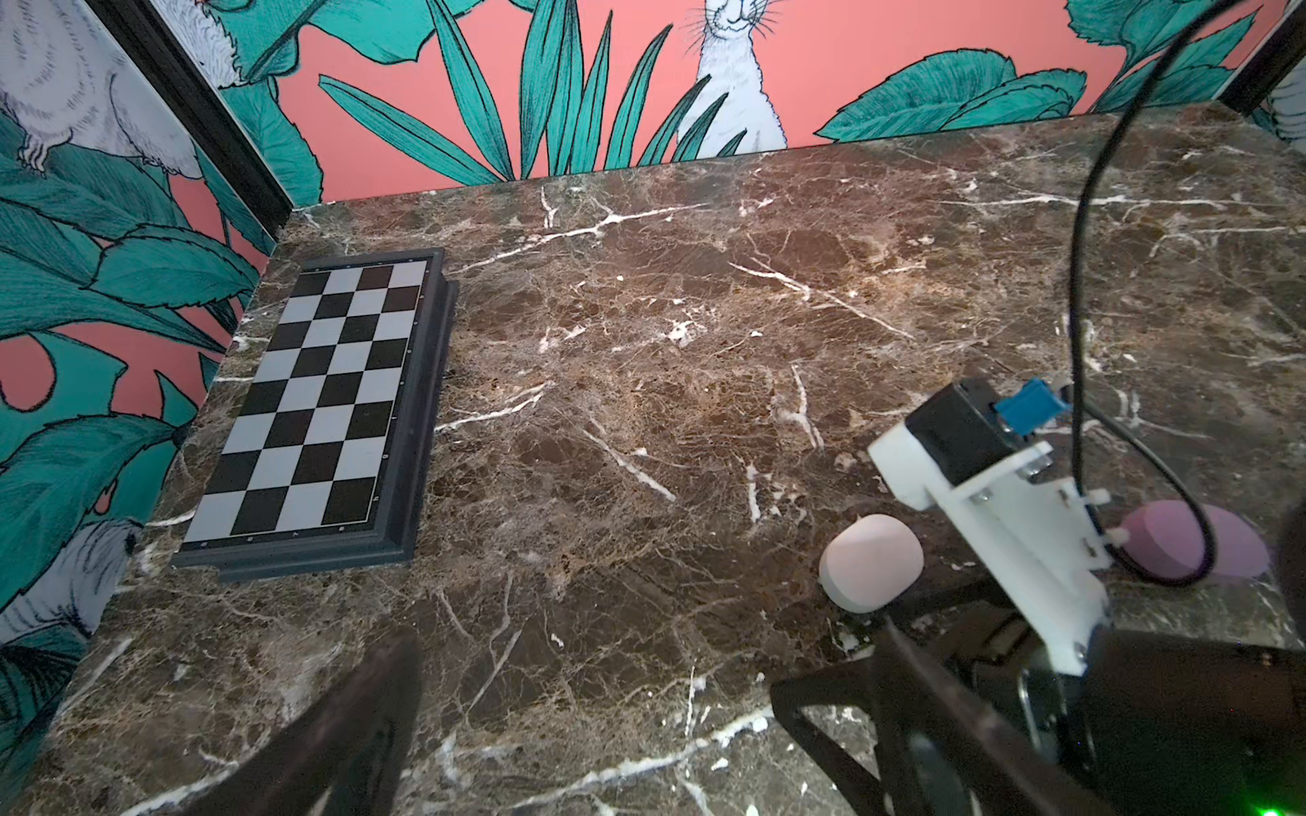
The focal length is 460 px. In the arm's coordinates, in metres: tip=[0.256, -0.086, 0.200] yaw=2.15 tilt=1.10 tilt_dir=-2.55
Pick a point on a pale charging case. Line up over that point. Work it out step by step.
Pale charging case: pixel (871, 562)
Spot straight below the gripper: (645, 719)
Gap right in the image ≈ 0.131 m
Gap up in the image ≈ 0.067 m
Image right, in the arm's axes = (cos(yaw), sin(yaw)) = (cos(2.15), sin(2.15)) = (-0.547, 0.837)
Image up, in the arm's axes = (-sin(yaw), cos(yaw)) = (-0.837, -0.547)
Move = gap right · image right + gap up · image up = 0.131 · (-0.547, 0.837) + 0.067 · (-0.837, -0.547) = (-0.128, 0.073) m
Target = tip + move = (0.256, -0.086) + (-0.128, 0.073) = (0.128, -0.013) m
Distance to move = √((-0.128)² + 0.073²) = 0.147 m
Lined up to begin with (within 0.02 m)? 0.147 ≥ 0.02, so no
